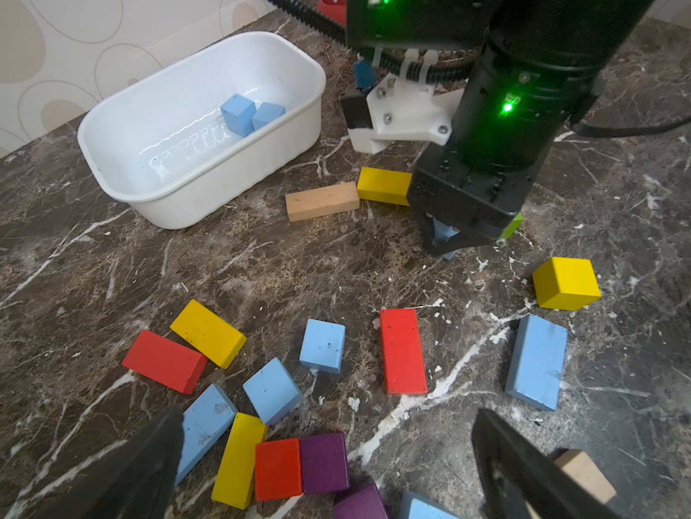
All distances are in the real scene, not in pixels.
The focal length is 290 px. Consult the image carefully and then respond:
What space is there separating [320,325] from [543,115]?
17.9cm

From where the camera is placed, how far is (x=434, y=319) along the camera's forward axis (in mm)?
254

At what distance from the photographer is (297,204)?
0.294 m

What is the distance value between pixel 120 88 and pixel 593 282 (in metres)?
0.648

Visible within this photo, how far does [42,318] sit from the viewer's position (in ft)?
0.842

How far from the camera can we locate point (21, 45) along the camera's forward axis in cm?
34.5

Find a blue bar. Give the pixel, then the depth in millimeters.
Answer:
[203, 421], 206 millimeters

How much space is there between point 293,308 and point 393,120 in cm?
16.6

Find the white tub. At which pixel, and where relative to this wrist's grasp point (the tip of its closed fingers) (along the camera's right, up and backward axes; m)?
[167, 139], offset (-0.219, 0.192, -0.257)

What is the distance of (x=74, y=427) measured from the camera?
0.217 m

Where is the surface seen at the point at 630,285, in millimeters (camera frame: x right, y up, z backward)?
(247, -21, -267)

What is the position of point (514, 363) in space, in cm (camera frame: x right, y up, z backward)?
(12.8, -7.4, -23.0)

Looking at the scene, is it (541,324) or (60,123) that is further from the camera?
(60,123)

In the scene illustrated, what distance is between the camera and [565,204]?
1.006ft

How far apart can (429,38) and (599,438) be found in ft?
0.877

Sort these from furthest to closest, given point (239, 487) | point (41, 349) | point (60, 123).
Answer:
point (60, 123)
point (41, 349)
point (239, 487)

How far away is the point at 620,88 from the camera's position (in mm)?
383

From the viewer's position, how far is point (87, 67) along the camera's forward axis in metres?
0.401

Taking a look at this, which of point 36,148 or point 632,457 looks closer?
point 632,457
